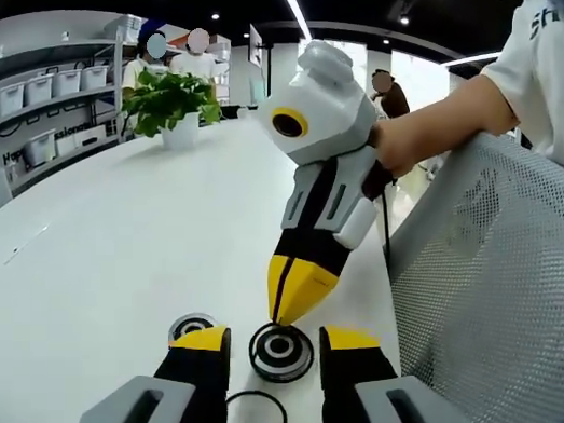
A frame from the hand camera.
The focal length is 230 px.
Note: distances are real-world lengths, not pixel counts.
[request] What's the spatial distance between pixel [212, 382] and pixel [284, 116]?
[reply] 15.6 cm.
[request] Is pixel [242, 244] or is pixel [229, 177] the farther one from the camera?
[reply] Pixel [229, 177].
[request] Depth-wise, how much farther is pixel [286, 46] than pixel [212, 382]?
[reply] 455.7 cm.
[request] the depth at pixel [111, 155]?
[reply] 77.7 cm.
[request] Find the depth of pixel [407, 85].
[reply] 437.8 cm.
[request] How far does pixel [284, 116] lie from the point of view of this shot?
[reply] 15.0 cm.
